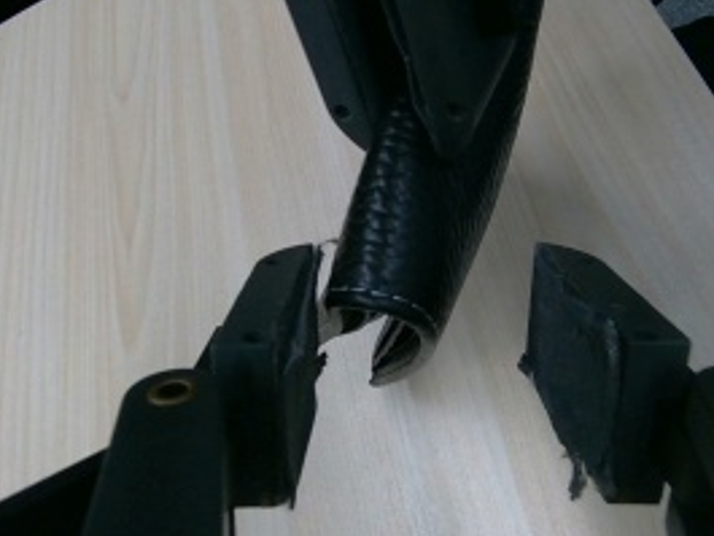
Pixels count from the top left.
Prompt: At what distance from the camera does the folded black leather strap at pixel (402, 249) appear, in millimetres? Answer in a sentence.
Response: Along the camera's viewing axis, the folded black leather strap at pixel (402, 249) is 98 mm out.

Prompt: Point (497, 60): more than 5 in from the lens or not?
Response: No.

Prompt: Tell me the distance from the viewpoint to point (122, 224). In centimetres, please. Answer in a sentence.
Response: In this image, the depth of point (122, 224) is roughly 28.4 cm.

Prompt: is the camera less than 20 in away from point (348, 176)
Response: Yes.

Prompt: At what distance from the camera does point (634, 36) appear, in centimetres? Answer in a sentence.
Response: In camera coordinates, point (634, 36) has a depth of 22.7 cm.

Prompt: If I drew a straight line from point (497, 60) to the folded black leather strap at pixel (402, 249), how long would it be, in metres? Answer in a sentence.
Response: Taking depth into account, point (497, 60) and the folded black leather strap at pixel (402, 249) are 0.035 m apart.

